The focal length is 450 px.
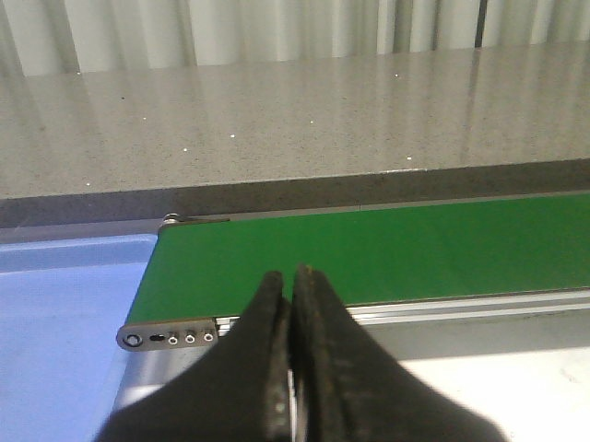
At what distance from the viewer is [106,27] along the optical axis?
103.7 cm

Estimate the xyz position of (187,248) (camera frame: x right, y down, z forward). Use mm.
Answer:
(-110, 48, 460)

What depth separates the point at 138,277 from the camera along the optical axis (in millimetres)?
528

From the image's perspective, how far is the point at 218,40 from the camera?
1.050 metres

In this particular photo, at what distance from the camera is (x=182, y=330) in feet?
1.210

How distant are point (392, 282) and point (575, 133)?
0.382 meters

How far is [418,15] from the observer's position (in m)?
1.071

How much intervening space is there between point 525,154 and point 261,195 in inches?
12.79

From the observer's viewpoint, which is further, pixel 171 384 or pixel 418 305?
pixel 418 305

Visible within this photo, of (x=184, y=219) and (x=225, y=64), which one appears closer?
(x=184, y=219)

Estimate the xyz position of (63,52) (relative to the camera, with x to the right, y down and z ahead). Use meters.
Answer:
(-0.547, -0.350, 1.072)

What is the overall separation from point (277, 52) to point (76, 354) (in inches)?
32.99

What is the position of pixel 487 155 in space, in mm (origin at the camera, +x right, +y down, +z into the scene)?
(234, -56, 557)

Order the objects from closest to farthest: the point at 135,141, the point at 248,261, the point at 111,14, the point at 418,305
the point at 418,305
the point at 248,261
the point at 135,141
the point at 111,14

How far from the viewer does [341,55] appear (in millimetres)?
1097

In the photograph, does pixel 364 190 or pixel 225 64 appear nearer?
pixel 364 190

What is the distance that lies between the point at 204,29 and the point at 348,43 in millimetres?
340

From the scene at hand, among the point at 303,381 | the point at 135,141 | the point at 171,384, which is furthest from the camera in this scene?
the point at 135,141

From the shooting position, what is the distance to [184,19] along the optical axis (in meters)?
1.049

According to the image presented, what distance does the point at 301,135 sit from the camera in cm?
65.2

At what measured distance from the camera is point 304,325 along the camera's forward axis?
0.323 ft

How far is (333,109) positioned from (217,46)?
1.457 ft

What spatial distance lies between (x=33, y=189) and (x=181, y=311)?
291 millimetres
